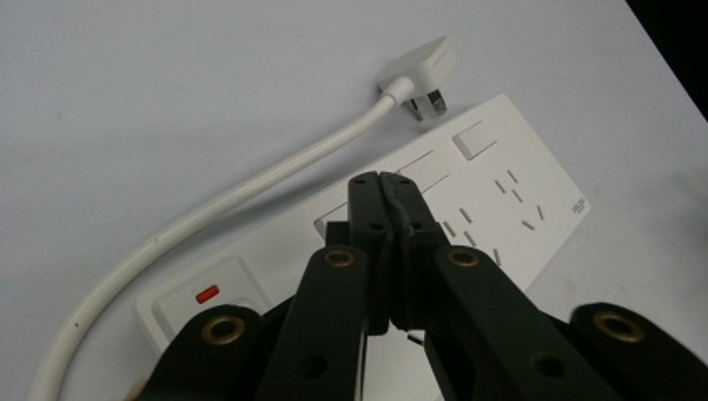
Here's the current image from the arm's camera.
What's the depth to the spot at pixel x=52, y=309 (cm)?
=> Approximately 11.4 cm.
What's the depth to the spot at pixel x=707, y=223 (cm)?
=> Approximately 30.7 cm.
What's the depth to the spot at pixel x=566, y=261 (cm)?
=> Approximately 21.7 cm.
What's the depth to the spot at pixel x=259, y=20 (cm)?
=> Approximately 19.1 cm.
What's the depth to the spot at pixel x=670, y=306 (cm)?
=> Approximately 24.3 cm.
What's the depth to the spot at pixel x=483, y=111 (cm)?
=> Approximately 19.6 cm.
